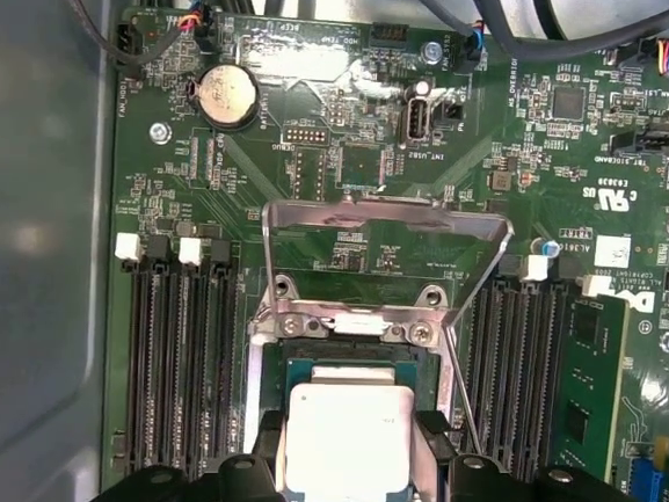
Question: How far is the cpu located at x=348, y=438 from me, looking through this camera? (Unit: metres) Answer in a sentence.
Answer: The camera's distance to the cpu located at x=348, y=438 comes out to 0.153 meters.

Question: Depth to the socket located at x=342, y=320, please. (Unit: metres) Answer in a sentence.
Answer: The socket located at x=342, y=320 lies at roughly 0.165 meters from the camera.

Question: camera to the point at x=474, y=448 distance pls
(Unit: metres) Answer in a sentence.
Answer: In this image, the depth of the point at x=474, y=448 is roughly 0.175 meters.

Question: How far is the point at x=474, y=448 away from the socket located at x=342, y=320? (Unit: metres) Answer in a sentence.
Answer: The real-world distance between the point at x=474, y=448 and the socket located at x=342, y=320 is approximately 0.072 meters.

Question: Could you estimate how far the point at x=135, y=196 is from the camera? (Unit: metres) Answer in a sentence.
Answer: From the viewpoint of this photo, the point at x=135, y=196 is 0.165 meters away.

